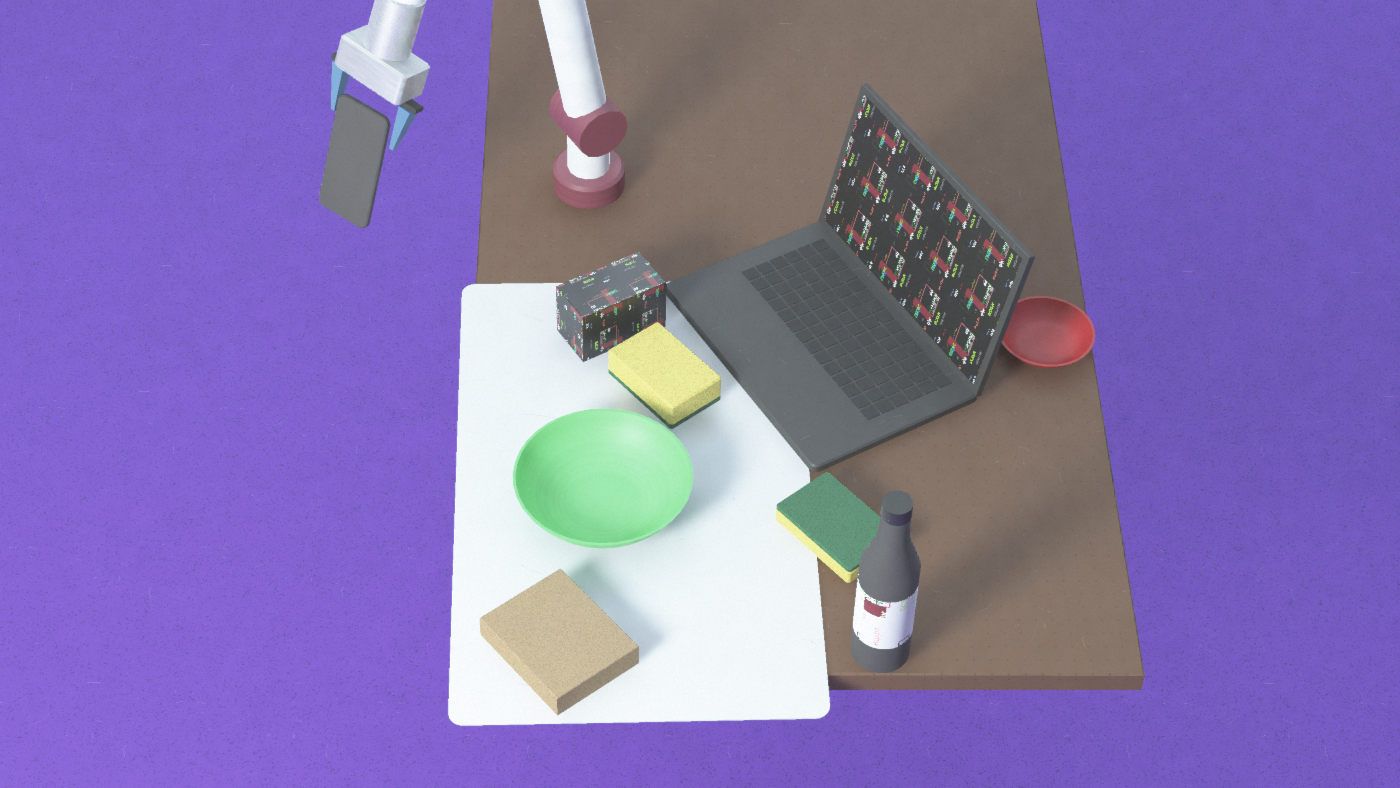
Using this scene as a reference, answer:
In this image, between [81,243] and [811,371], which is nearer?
[811,371]

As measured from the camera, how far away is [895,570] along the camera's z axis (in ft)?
8.24

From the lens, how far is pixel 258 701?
3.59 meters

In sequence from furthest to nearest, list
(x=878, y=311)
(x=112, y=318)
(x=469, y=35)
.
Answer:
(x=469, y=35) → (x=112, y=318) → (x=878, y=311)

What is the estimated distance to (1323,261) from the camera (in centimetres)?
422.2

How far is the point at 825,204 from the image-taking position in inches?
119.28

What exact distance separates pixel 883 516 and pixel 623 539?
351 mm

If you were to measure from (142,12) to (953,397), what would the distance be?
7.339 feet

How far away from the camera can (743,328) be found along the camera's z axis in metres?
2.93

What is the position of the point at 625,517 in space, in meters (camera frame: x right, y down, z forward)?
(-0.079, 0.130, 2.746)

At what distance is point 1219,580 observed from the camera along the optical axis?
148.40 inches

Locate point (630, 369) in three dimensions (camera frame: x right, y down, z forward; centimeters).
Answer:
(-7.6, -2.7, 284.7)

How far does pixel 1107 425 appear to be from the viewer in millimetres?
3969

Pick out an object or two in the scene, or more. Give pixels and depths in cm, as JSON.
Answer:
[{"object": "box", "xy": [610, 305], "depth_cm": 286.3}, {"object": "sponge", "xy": [664, 375], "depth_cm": 284.1}]

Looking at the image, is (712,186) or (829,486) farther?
(712,186)

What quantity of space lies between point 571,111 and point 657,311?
0.853 feet

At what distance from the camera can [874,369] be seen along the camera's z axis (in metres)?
2.89

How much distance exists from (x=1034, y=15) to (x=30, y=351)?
1.67m
